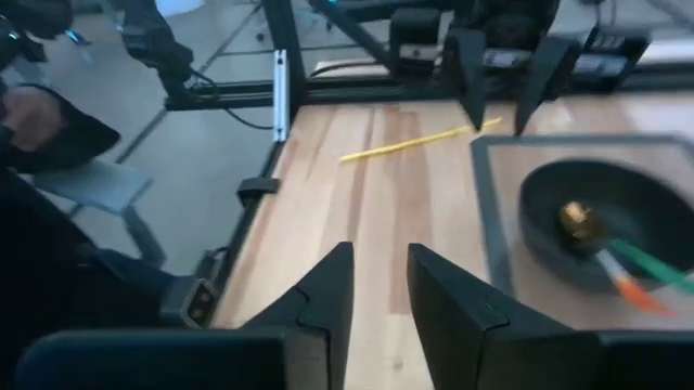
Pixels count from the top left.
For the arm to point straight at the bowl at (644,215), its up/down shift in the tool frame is 83 mm down.
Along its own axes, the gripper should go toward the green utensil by 242 mm right and 99 mm down.
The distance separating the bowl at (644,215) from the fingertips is 373 mm.
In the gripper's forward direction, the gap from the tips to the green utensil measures 147 mm.
